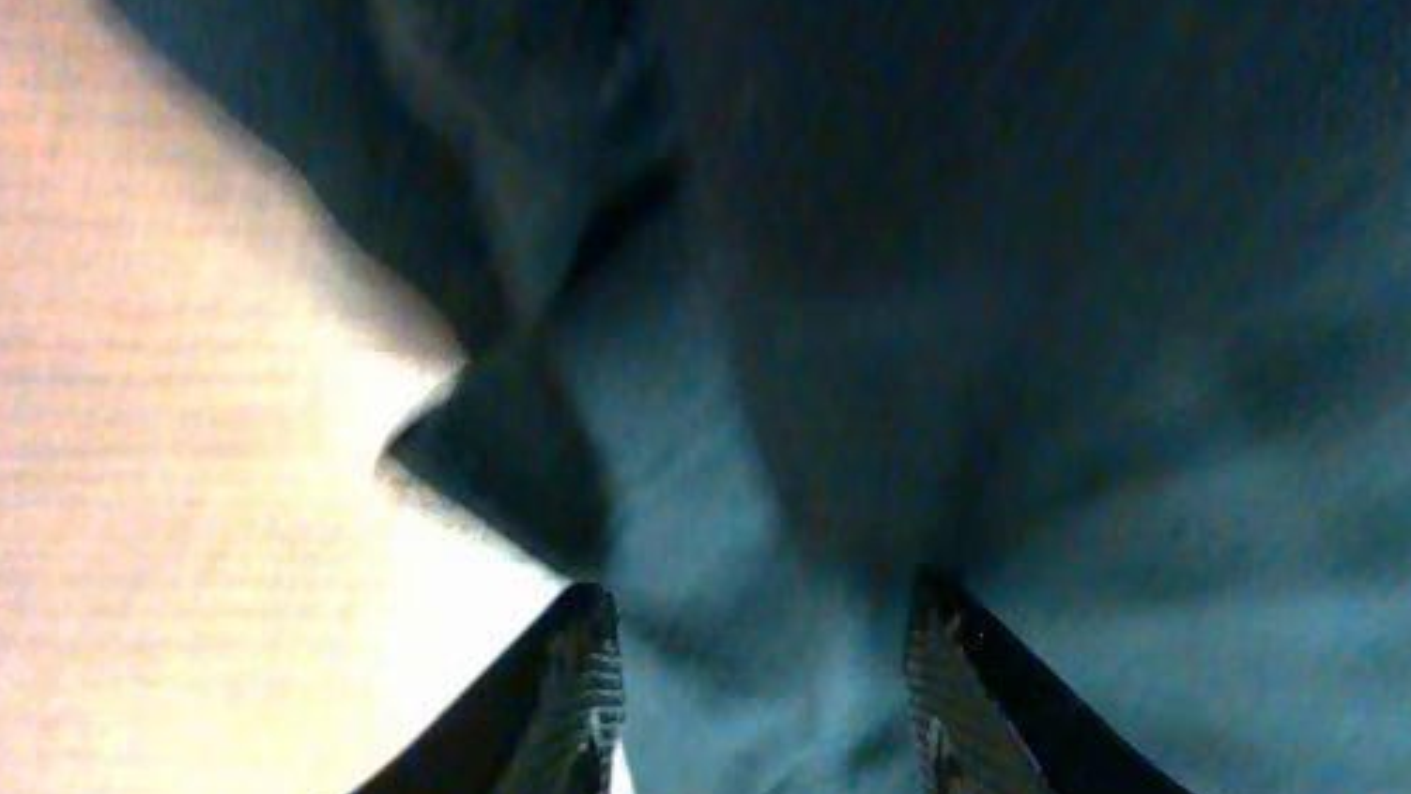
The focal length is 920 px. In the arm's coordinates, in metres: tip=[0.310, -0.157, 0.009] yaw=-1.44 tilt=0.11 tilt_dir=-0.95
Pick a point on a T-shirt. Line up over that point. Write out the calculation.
T-shirt: pixel (998, 173)
Spot straight below the gripper: (745, 536)
Gap right in the image ≈ 0.026 m
Gap up in the image ≈ 0.044 m
Image right, in the arm's axes = (cos(yaw), sin(yaw)) = (cos(-1.44), sin(-1.44)) = (0.130, -0.991)
Image up, in the arm's axes = (-sin(yaw), cos(yaw)) = (0.991, 0.130)
Move = gap right * image right + gap up * image up = 0.026 * (0.130, -0.991) + 0.044 * (0.991, 0.130) = (0.047, -0.020) m
Target = tip + move = (0.310, -0.157) + (0.047, -0.020) = (0.357, -0.177) m
Distance to move = sqrt(0.047^2 + (-0.020)^2) = 0.051 m
Lined up before the move (within 0.02 m)? 0.051 >= 0.02, so no
